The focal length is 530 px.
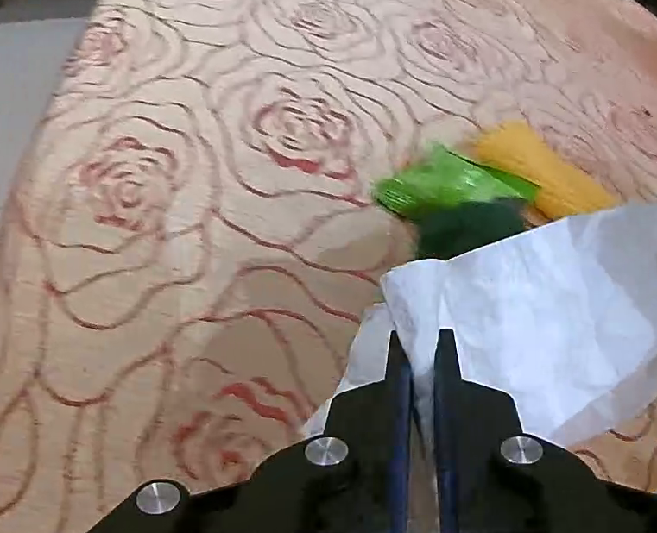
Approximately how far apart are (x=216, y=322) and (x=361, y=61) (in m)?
0.221

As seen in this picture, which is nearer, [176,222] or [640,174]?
[176,222]

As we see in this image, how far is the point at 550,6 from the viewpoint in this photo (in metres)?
0.494

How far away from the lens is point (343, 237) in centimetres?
23.9

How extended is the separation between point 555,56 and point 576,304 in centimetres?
34.9

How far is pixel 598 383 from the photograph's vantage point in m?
0.139

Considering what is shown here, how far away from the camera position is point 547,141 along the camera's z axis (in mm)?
315

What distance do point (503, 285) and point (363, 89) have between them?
0.210 meters

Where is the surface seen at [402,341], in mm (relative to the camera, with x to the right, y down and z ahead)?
(16, 17, 117)

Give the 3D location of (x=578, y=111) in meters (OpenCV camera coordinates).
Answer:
(0.180, -0.112, 0.348)

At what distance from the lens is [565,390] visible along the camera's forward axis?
0.137 metres

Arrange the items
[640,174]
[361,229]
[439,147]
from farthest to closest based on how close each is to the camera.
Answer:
[640,174]
[439,147]
[361,229]

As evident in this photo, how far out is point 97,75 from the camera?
0.294 m

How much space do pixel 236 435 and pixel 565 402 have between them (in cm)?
10.6

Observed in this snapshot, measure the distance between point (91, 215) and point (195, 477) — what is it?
0.127 m

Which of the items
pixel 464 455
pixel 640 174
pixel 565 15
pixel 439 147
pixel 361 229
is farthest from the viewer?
pixel 565 15

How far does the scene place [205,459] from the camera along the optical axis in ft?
0.549

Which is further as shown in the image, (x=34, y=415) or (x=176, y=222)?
(x=176, y=222)

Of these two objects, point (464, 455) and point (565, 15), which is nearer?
point (464, 455)

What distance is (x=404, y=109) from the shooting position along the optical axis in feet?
1.024

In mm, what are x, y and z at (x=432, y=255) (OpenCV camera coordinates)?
(41, -4, 210)

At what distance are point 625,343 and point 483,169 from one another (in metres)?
0.134

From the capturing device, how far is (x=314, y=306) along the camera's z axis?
213mm
